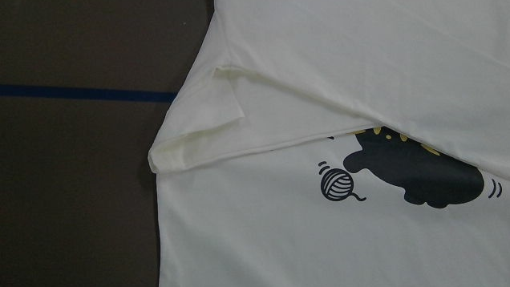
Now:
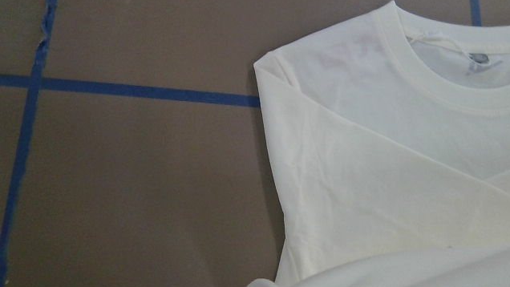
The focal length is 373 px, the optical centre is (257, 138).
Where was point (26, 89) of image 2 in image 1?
out of view
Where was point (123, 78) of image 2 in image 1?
[15, 75]
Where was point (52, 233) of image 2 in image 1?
out of view
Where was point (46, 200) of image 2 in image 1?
out of view
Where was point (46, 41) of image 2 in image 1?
out of view
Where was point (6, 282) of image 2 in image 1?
out of view
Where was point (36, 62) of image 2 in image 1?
out of view
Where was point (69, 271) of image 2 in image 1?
out of view
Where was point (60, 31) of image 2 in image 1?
out of view
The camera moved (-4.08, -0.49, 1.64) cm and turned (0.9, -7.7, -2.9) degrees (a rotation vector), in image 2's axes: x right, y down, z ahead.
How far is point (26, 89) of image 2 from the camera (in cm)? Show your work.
Match in image 1: out of view, so can't triangulate
Estimated depth: about 30.8 cm
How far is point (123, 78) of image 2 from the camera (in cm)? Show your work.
Match in image 1: (15, 75)
Lens distortion: small
Corrected for the turn = (15, 75) rotated by (-0.9, 7.7, 2.9) degrees = (84, 75)
Shift in x = 84 - 123 = -39 px
Pixels from centre = 84 - 257 = -173 px
Depth = (focal length * move right - pixels from centre * move ahead) / shift = (373 * (-4.08) - (-173) * 1.64) / (-39) = (-1521.84 - (-283.72)) / (-39) = -1238.12 / (-39) = 31.7 cm
